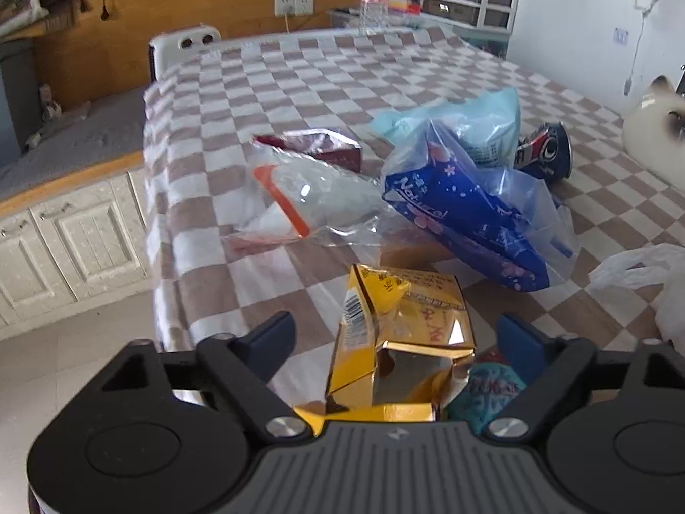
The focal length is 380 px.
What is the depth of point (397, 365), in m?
0.12
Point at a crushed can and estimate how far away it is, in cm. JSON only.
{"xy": [544, 154], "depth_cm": 29.8}
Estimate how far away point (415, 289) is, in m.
0.15
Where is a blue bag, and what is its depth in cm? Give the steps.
Pixel: (497, 219)
Edge pixels: (456, 255), (505, 168)
Apparent span = sqrt((505 - 456)^2 + (255 - 168)^2) = 100 px
Real span: about 5.7 cm
Depth = focal length * real span / apparent span = 380 * 5.7 / 100 = 21.7 cm
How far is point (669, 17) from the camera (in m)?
0.77
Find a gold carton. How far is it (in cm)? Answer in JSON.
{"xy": [413, 315], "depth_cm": 13.8}
